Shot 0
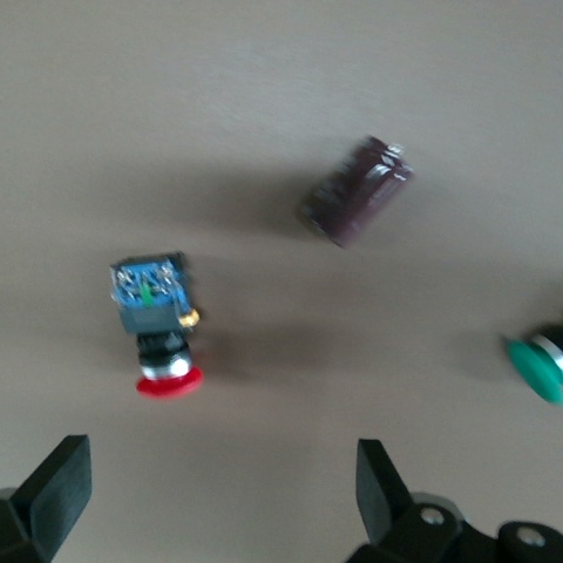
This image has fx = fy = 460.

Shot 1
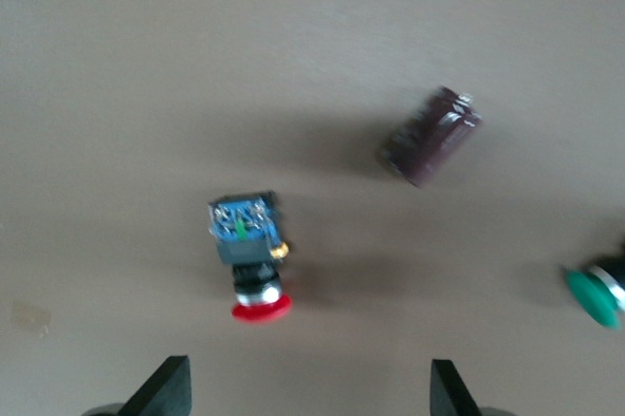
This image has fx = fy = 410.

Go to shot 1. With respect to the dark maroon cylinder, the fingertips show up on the left side of the frame.
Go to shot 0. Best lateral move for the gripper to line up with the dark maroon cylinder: right.
